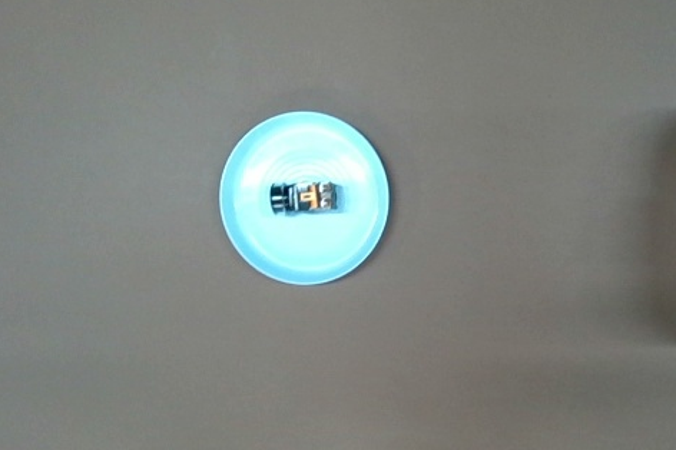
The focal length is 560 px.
Find the true width of the light blue plate. approx. 18.4 centimetres
Tell me the distance from the viewpoint to the light blue plate. approx. 60.3 centimetres
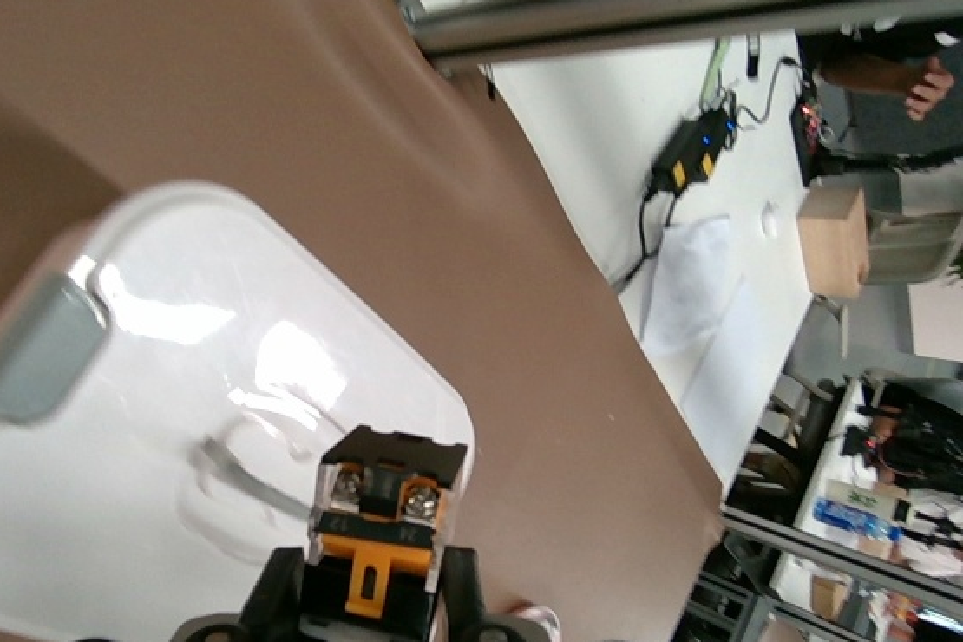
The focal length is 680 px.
Find the true width of the box located at (833, 214). approx. 13.7 centimetres
Tell me the distance from the viewpoint to the box located at (833, 214). approx. 131.3 centimetres
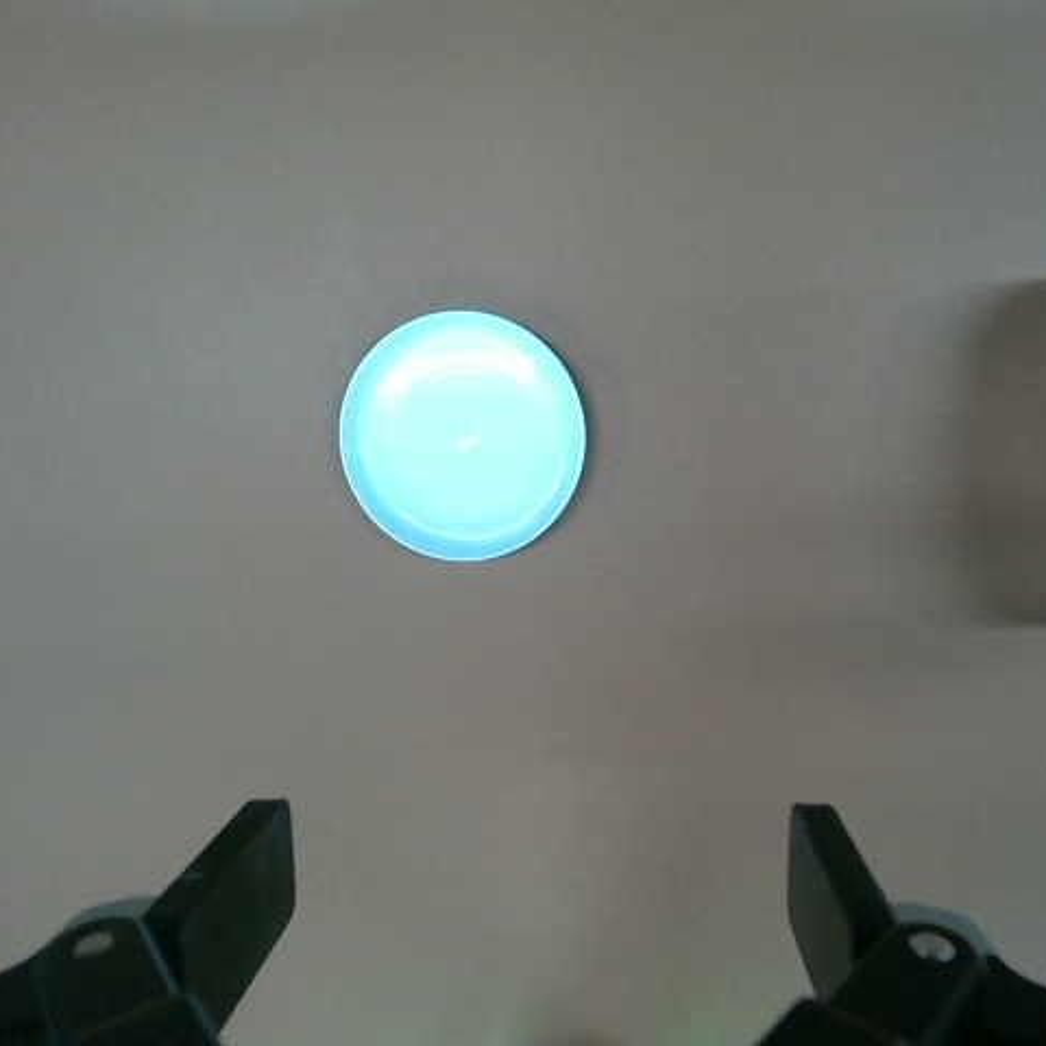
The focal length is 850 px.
Tell me the distance from the viewpoint to the light blue plate. approx. 63.7 centimetres
